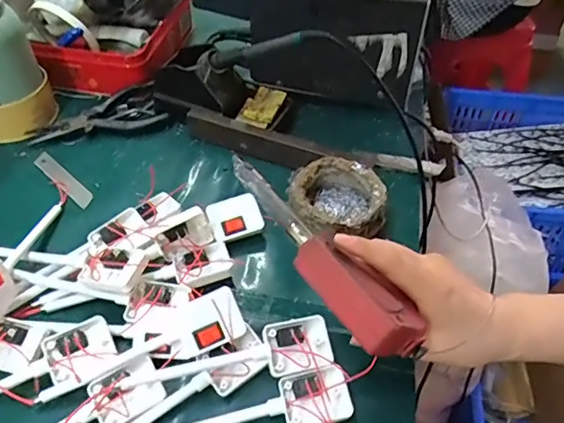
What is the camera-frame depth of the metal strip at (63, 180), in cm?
53.2
